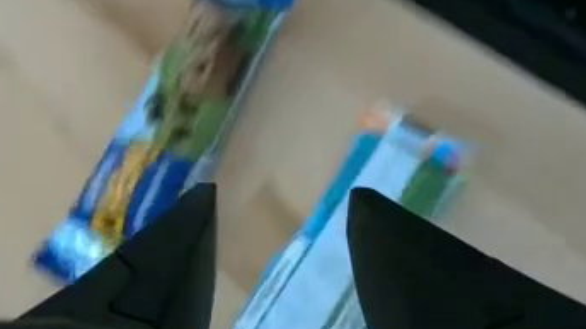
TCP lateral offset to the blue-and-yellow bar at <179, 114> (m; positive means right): -0.031
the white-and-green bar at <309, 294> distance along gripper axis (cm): 2.8
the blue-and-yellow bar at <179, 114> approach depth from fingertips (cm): 7.8
